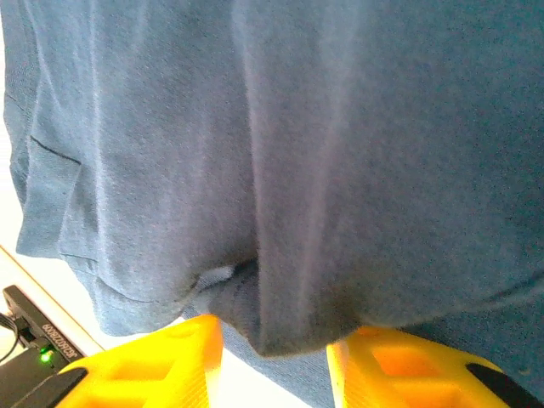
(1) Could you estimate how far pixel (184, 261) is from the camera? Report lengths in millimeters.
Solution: 92 mm
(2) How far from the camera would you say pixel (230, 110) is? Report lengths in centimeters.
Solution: 7.9 cm
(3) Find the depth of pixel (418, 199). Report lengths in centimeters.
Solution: 6.4 cm
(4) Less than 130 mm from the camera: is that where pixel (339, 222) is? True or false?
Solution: true
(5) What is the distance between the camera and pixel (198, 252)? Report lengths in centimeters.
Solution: 9.1 cm
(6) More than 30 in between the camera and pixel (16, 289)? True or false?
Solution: false
